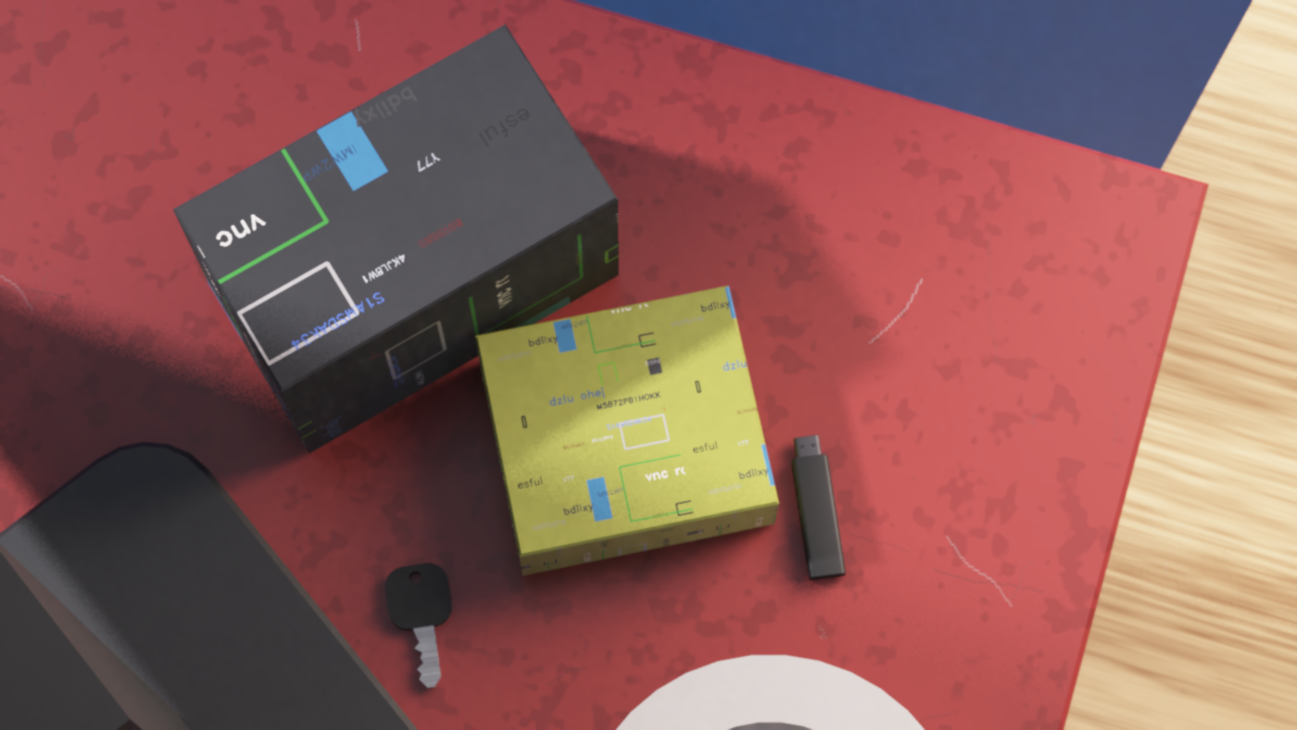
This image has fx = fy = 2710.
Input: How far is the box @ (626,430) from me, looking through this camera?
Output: roughly 84.5 centimetres
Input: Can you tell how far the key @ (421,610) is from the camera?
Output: roughly 85.5 centimetres
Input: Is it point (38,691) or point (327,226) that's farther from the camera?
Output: point (327,226)
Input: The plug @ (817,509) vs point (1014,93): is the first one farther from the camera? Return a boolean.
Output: false
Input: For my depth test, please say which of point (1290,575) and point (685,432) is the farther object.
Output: point (1290,575)
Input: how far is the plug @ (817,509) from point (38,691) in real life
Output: roughly 34.6 centimetres
